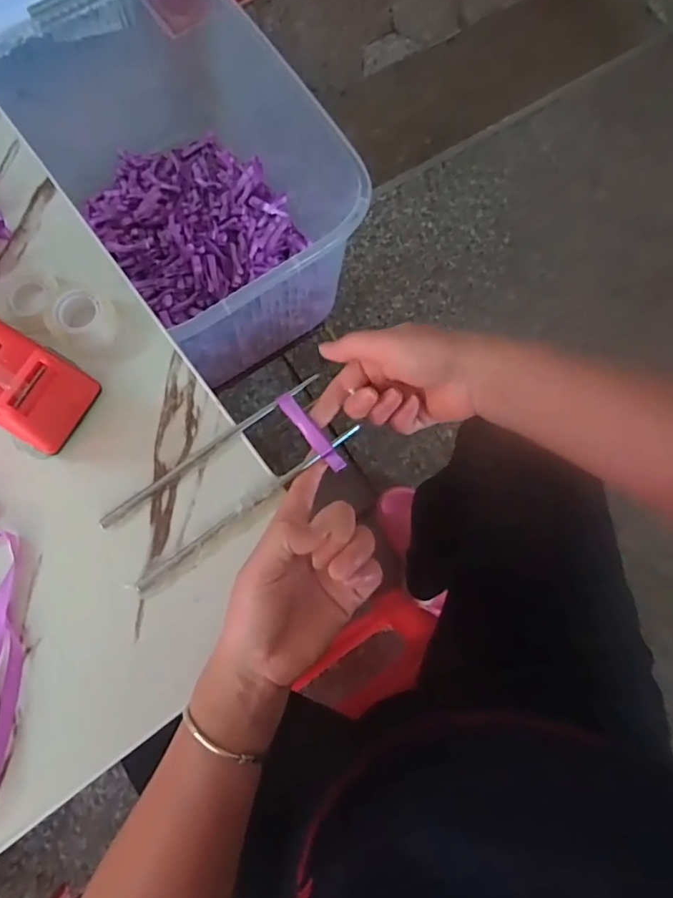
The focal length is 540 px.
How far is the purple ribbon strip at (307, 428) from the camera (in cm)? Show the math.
Edge pixels: (280, 395), (341, 470)
Physical size ≈ 6.7 cm
Apparent size = √((341 - 280)² + (470 - 395)²) = 97 px
Distance = focal length · physical size / apparent size = 540 · 6.7 / 97 = 37.3 cm
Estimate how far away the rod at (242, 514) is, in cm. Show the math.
Edge pixels: (137, 579), (357, 435)
Physical size ≈ 17.8 cm
Apparent size = √((357 - 137)² + (579 - 435)²) = 263 px
Distance = focal length · physical size / apparent size = 540 · 17.8 / 263 = 36.5 cm
